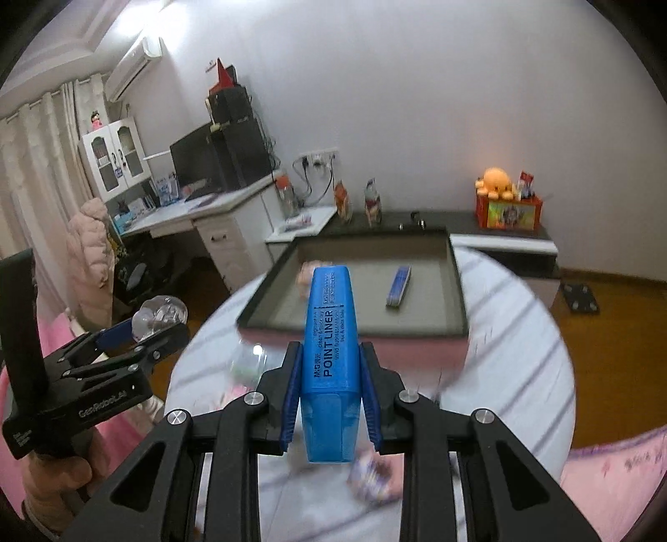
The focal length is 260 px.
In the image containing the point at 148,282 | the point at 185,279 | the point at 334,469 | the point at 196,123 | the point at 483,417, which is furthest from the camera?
the point at 185,279

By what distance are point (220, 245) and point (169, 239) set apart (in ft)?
4.762

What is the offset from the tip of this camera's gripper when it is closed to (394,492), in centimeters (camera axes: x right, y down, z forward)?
(5.3, 13.1, 2.5)

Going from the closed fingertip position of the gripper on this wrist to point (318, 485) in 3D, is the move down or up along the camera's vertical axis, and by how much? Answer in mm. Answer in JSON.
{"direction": "down", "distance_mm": 149}

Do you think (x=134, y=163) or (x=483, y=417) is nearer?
(x=483, y=417)

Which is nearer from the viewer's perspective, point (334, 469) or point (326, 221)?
point (334, 469)

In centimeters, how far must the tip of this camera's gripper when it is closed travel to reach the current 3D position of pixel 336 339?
2.3

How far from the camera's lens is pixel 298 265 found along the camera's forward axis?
1.596 feet

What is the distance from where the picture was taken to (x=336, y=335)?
11.2 centimetres

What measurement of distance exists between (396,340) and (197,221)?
130.3 cm

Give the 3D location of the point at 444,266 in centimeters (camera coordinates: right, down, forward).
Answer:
(19.2, -3.2, 39.6)

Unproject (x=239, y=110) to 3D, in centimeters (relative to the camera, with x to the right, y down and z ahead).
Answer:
(-48.3, -95.3, 109.6)

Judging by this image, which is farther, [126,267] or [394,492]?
[126,267]

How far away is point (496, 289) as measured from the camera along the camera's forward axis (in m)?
0.325

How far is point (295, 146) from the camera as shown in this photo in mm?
1345

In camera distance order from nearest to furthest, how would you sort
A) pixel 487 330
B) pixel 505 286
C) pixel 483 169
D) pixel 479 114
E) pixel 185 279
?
pixel 487 330
pixel 505 286
pixel 479 114
pixel 483 169
pixel 185 279

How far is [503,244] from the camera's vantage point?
36.28 inches

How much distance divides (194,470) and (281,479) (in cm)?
19.5

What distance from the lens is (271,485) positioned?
0.629 feet

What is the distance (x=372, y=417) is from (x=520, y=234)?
1278 mm

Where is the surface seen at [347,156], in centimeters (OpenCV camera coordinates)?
(10.4, -71.1, 128.6)

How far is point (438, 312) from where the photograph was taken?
0.322 m

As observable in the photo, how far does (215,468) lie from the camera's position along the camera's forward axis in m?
0.046

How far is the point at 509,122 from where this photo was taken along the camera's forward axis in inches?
32.69

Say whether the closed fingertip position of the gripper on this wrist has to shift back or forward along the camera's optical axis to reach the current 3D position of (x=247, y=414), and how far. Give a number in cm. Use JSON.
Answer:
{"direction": "back", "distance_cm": 6.1}

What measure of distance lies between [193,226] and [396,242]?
3.992ft

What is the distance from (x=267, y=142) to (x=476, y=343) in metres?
1.557
